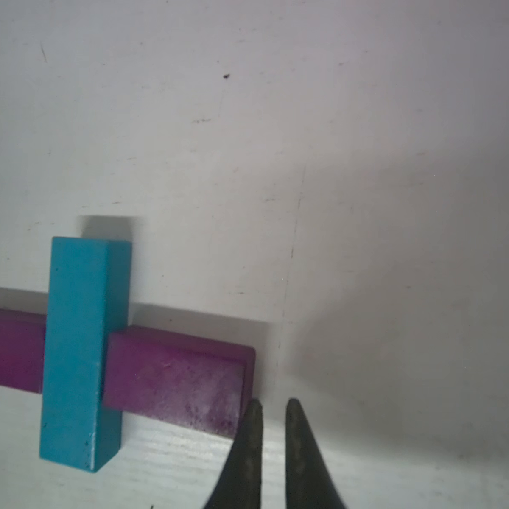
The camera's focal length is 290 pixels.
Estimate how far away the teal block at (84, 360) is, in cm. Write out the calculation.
True size ≈ 8.9 cm
Edge pixels: (78, 468), (92, 239)
Size in pixels = √((92 − 78)² + (468 − 239)²) = 229 px
Distance from the camera = focal length × true size / size in pixels = 290 × 8.9 / 229 = 11.3 cm
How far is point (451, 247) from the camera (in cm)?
10.3
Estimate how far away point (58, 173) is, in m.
0.138
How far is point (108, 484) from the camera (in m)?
0.132
